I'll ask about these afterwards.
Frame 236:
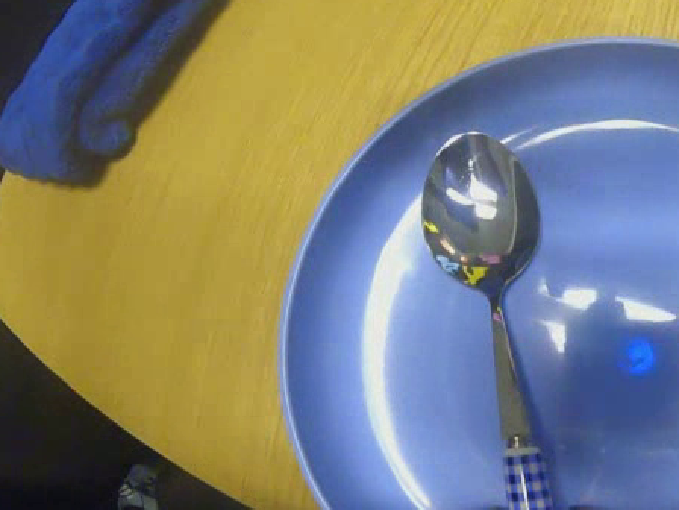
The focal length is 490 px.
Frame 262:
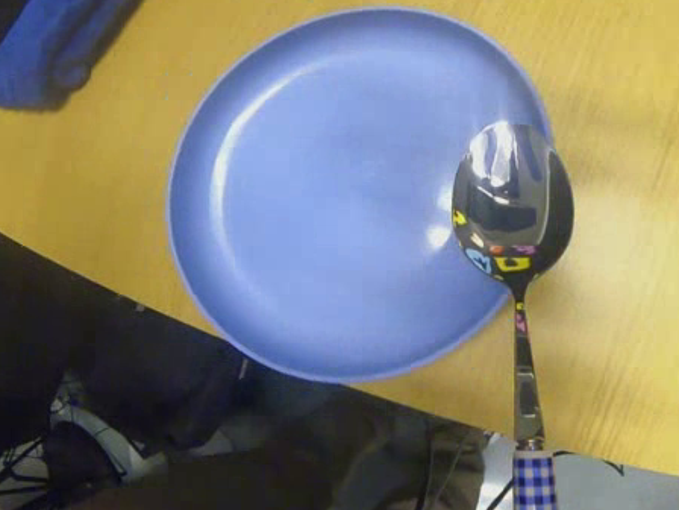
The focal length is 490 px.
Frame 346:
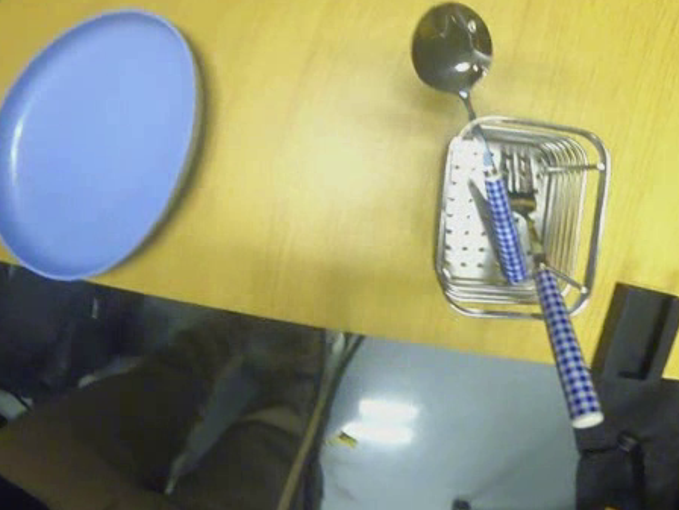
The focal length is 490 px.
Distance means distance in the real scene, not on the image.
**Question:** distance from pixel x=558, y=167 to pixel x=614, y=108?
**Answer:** That's roughly 7.0 centimeters.

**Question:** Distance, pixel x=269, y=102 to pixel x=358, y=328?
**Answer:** Somewhere around 19.6 centimeters.

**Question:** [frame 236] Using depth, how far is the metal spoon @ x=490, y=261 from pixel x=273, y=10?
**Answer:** Roughly 23.0 centimeters.

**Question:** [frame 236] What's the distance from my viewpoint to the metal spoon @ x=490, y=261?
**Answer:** It's about 13.6 centimeters away.

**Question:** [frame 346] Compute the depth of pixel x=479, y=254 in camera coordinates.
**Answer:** Its depth is about 31.6 centimeters.

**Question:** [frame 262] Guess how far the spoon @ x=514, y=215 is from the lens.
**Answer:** The depth is 16.1 centimeters.

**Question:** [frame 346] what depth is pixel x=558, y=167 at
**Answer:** Estimated at 30.2 centimeters.

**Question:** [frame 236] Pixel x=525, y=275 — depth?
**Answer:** 13.4 centimeters from the camera.

